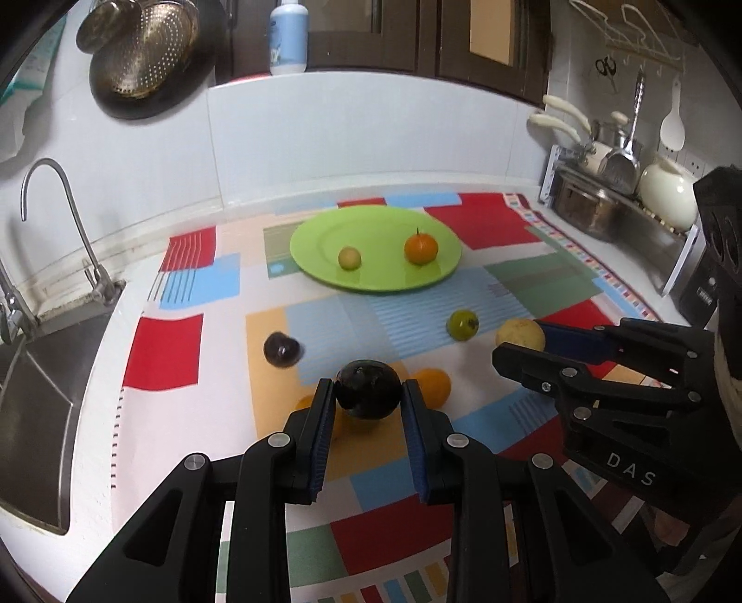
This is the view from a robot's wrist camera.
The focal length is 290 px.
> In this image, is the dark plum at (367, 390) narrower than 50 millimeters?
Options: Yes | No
Yes
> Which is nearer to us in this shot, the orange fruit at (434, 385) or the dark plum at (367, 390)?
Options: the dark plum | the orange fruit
the dark plum
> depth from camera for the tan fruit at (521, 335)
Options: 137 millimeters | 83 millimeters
137 millimeters
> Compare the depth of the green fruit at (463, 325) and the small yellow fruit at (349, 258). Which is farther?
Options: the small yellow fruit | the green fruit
the small yellow fruit
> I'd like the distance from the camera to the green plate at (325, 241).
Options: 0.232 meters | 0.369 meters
0.369 meters
